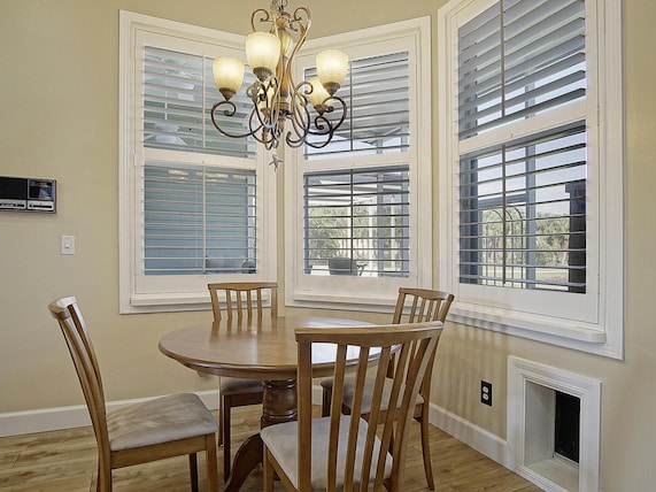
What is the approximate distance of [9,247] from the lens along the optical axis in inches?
95.9

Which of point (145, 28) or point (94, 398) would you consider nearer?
point (94, 398)

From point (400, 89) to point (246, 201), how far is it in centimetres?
137

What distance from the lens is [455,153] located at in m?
2.57

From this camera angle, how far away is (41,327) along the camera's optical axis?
2519 mm

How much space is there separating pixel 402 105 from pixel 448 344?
1.63m

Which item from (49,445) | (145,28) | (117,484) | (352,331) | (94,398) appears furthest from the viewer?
(145,28)

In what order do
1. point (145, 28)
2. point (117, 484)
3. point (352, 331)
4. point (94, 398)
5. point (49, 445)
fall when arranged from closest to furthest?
point (352, 331) < point (94, 398) < point (117, 484) < point (49, 445) < point (145, 28)

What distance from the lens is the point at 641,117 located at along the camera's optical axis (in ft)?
5.36

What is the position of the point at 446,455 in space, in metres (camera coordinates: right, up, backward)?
(0.66, -1.17, -2.32)

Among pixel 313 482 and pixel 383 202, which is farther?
pixel 383 202

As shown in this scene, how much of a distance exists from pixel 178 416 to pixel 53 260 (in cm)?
157

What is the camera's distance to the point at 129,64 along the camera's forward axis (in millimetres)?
2724

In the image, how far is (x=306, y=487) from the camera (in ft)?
3.94

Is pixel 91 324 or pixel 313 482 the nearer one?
pixel 313 482

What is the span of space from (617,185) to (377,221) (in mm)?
1474

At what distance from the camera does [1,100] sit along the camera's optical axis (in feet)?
7.92

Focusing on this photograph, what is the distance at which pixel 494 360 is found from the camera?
2.29 m

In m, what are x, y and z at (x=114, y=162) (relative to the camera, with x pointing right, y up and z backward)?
(-1.43, 0.56, -2.70)

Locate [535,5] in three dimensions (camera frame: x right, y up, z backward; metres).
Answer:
(1.03, 1.19, -2.07)

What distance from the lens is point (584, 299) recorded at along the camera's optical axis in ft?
6.04

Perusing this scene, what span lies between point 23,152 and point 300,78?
194cm

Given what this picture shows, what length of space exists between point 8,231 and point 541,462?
129 inches
